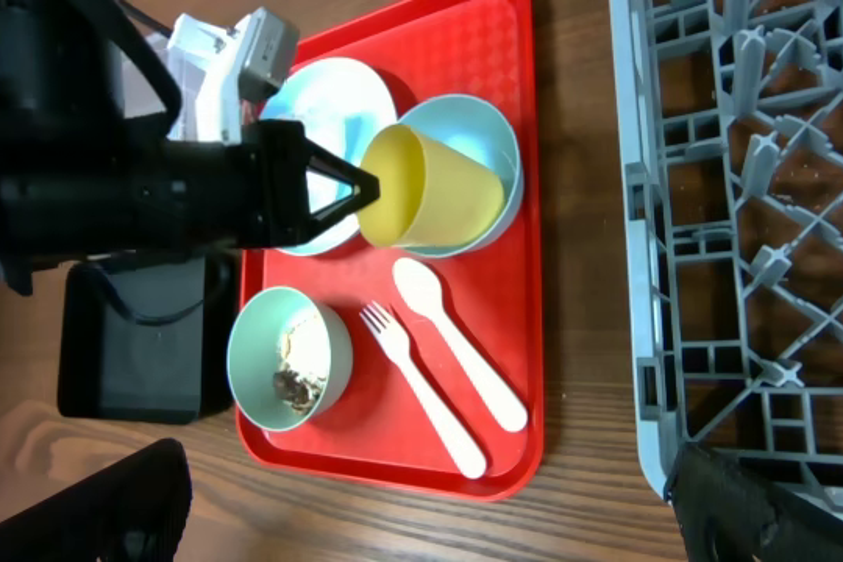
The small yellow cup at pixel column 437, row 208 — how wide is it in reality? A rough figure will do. approx. 82 mm
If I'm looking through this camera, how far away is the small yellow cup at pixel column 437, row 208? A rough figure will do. approx. 308 mm
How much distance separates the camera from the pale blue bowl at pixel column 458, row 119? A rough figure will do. approx. 380 mm
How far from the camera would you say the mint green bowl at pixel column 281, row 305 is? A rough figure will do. approx. 444 mm
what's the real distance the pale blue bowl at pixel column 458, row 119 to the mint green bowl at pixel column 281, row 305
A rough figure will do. approx. 218 mm
